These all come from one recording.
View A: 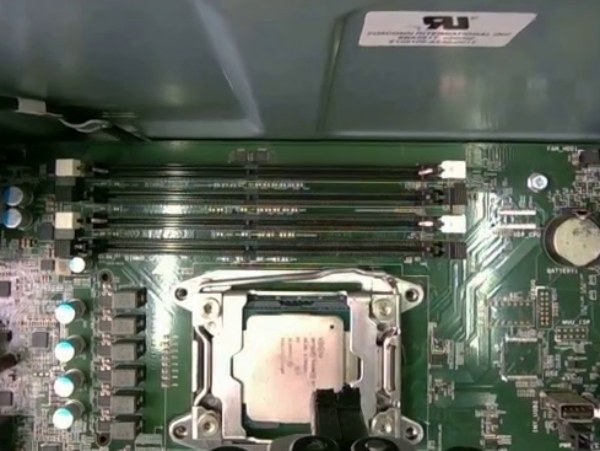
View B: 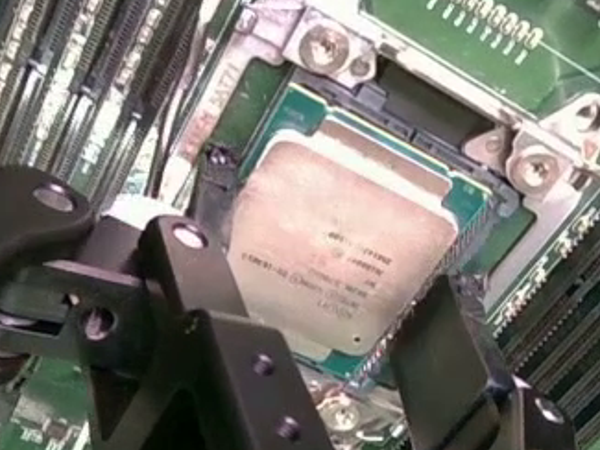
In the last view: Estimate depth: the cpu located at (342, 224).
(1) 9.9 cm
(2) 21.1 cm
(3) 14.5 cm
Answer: (3) 14.5 cm
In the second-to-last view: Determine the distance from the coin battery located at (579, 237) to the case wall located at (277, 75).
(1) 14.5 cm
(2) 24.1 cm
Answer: (1) 14.5 cm
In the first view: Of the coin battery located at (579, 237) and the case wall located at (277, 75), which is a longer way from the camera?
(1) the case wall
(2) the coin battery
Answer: (2) the coin battery
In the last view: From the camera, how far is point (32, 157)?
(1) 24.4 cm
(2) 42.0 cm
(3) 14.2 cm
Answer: (3) 14.2 cm
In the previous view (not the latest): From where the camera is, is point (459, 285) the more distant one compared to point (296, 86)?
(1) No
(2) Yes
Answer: (2) Yes
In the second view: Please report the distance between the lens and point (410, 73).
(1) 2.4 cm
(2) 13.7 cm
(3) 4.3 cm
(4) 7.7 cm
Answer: (2) 13.7 cm
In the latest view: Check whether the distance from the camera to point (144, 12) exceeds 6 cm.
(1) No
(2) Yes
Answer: (2) Yes
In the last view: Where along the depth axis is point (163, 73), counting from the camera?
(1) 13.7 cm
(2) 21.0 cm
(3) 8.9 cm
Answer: (1) 13.7 cm
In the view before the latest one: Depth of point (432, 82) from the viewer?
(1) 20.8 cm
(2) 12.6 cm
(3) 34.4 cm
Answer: (2) 12.6 cm
